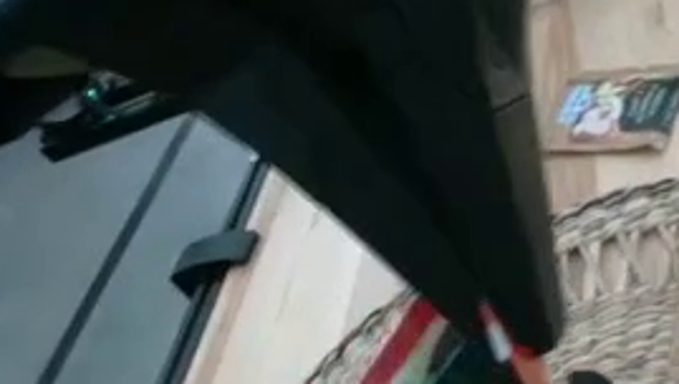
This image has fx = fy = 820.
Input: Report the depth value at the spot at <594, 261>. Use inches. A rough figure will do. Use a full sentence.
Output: Along the camera's viewing axis, the spot at <594, 261> is 14 inches out.
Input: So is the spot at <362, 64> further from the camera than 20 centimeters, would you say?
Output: Nope.
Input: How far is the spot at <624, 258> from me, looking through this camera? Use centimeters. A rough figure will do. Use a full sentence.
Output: Relative to the camera, the spot at <624, 258> sits at a depth of 34 centimeters.
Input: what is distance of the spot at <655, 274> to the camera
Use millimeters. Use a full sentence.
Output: Measured from the camera, the spot at <655, 274> is 325 millimeters away.
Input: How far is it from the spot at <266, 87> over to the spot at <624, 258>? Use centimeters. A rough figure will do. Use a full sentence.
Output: From the spot at <266, 87> to the spot at <624, 258> it is 27 centimeters.
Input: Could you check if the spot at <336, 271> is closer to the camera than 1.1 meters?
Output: Yep.
